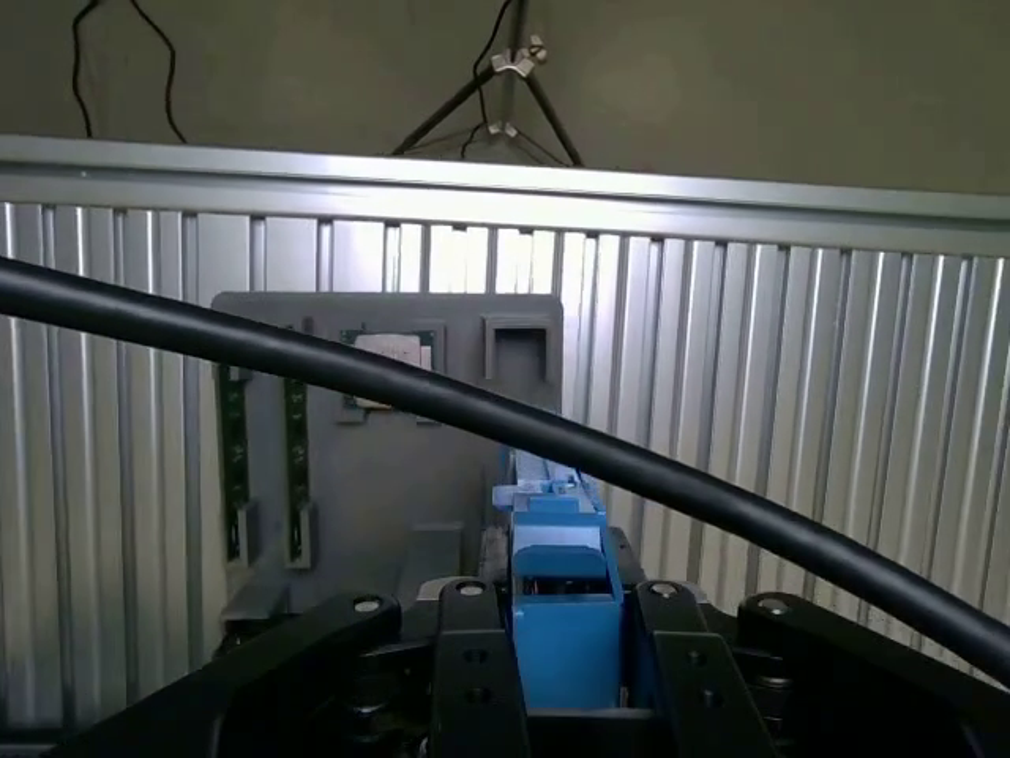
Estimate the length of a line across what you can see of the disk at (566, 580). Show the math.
Physical size: about 2.0 cm
Edges: (510, 588), (619, 574)
Size in pixels = sqrt((619 - 510)^2 + (588 - 574)^2) = 110 px
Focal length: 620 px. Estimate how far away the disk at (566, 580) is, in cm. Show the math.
Distance from the camera = focal length * physical size / size in pixels = 620 * 2.0 / 110 = 11.3 cm
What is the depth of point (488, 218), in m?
0.373
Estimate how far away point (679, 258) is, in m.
0.382
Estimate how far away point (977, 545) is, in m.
0.414
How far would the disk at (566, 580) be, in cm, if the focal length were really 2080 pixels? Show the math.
Distance from the camera = focal length * physical size / size in pixels = 2080 * 2.0 / 110 = 37.8 cm
